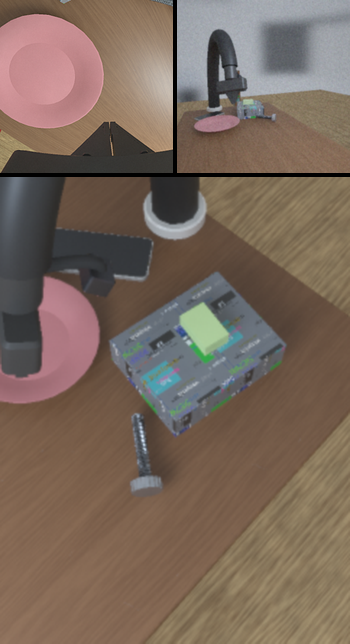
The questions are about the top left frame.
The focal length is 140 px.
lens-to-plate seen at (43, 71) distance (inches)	8.2
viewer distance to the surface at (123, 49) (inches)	8.1
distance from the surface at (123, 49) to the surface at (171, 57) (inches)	3.9
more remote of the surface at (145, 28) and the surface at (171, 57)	surface at (171, 57)
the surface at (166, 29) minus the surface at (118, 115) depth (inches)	-3.4
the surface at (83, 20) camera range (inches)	7.1
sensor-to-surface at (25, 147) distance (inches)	64.4
